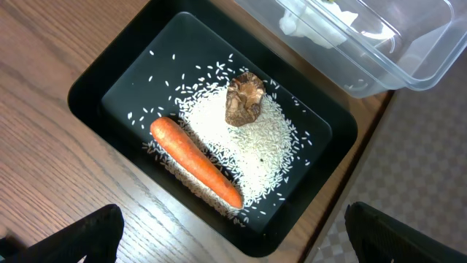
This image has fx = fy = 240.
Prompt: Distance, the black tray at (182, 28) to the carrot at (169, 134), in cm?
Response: 13.9 centimetres

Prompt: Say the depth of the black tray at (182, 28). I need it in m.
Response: Looks like 0.294 metres.

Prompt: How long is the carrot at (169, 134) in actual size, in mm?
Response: I'd say 136 millimetres.

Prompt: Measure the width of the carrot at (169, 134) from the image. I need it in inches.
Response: Best guess: 0.9 inches.

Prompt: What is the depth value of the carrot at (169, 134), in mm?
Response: Somewhere near 251 millimetres.

